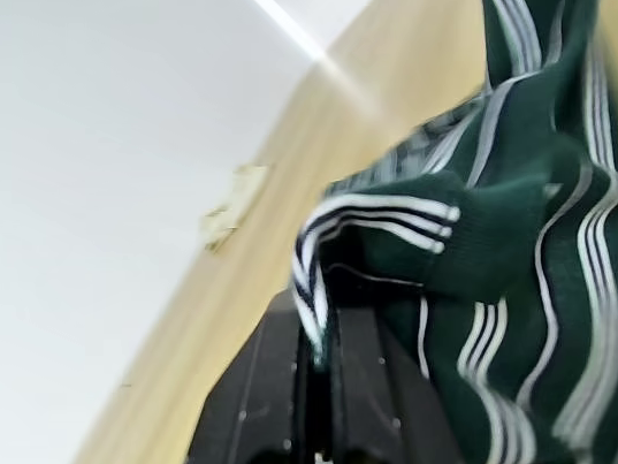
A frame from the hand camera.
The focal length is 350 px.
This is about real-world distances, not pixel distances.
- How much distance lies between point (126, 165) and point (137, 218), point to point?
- 10.2 centimeters
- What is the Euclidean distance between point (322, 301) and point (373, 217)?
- 2.1 centimeters
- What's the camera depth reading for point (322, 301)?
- 7.0 centimeters
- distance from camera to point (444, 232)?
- 7.8 centimeters
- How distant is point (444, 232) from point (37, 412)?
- 69.3 centimeters
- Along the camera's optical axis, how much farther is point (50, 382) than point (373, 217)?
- 46.9 centimeters
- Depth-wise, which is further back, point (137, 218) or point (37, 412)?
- Point (137, 218)
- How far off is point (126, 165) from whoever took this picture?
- 67.2 centimeters
